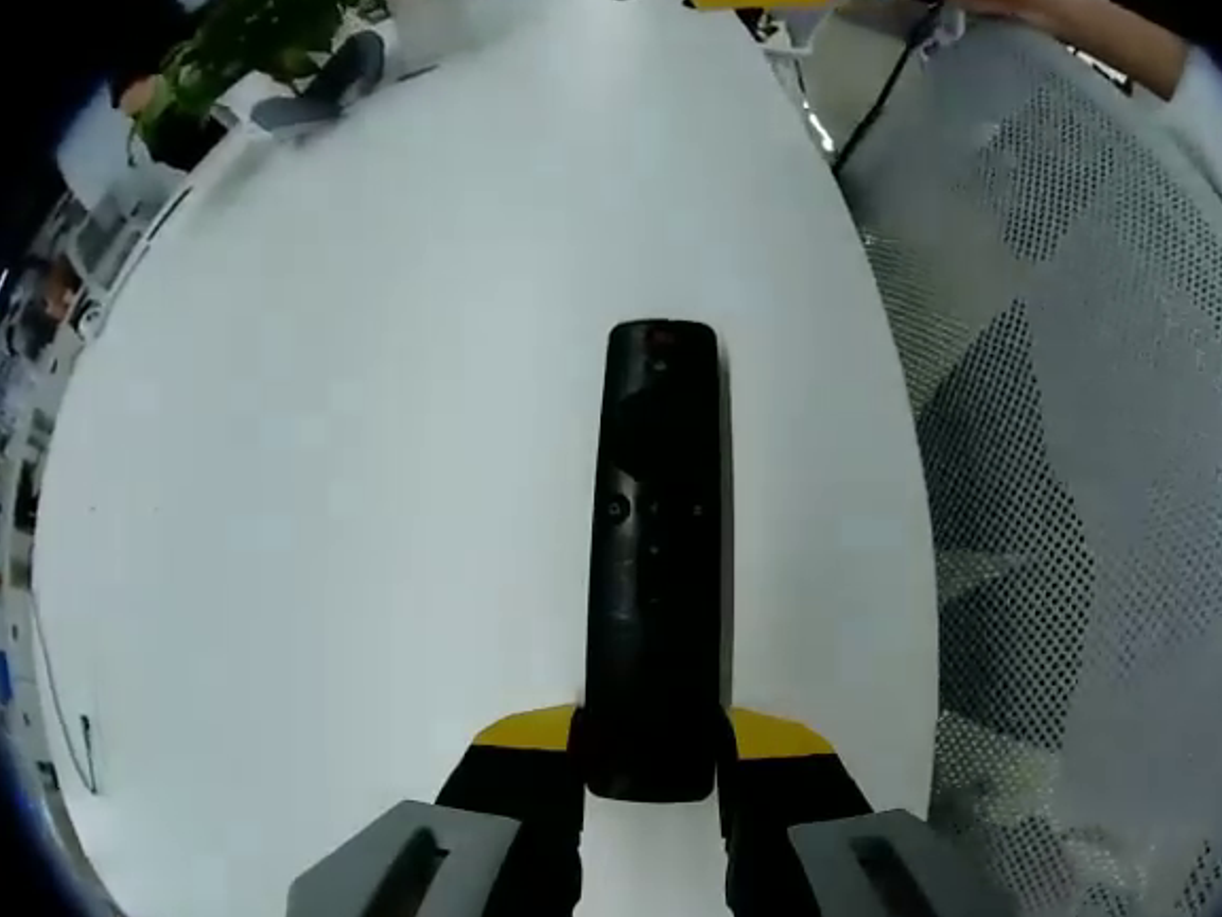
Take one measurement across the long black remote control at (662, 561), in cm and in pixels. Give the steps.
Physical size ≈ 3.4 cm
Edge pixels: (590, 561), (722, 561)
Apparent size = 722 - 590 = 132 px
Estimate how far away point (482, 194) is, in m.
0.195
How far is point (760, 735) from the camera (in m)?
0.087
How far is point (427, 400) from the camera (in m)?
0.159
